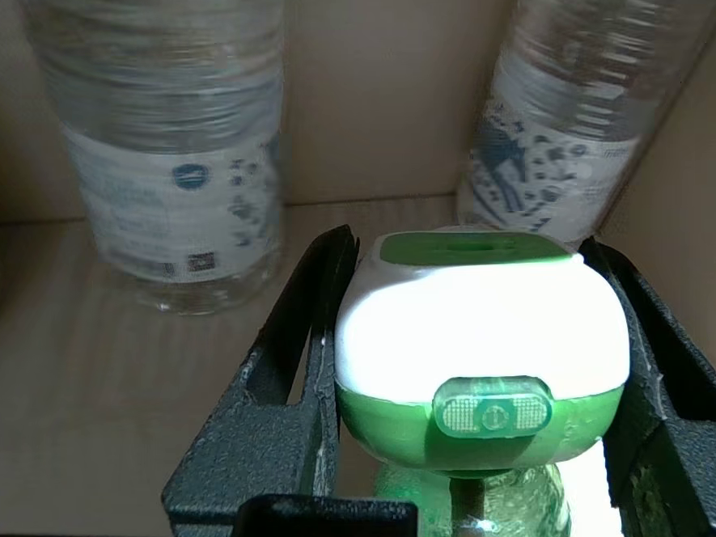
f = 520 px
(1) Depth of the surface at 157,101 from the viewer (cm)?
Solution: roughly 14.8 centimeters
(2) Can you tell me which is farther away, the surface at 18,458 or the surface at 47,133?
Solution: the surface at 47,133
(3) Straight-line distance, the surface at 250,475 to the surface at 18,458 (cm)?
Solution: roughly 14.2 centimeters
(4) how far between the surface at 47,133 and the surface at 100,183
(in cm)
Solution: roughly 5.7 centimeters
(5) Could you estimate how far the surface at 250,475 is from the camera (cm)?
Solution: roughly 6.9 centimeters
(6) depth of the surface at 100,183
(in cm)
Solution: roughly 16.9 centimeters
(7) Need depth of the surface at 689,156 from the camera. (in cm)
Solution: roughly 21.6 centimeters
(8) What is the distance between the camera and the surface at 116,513 (cm)?
Solution: roughly 16.4 centimeters
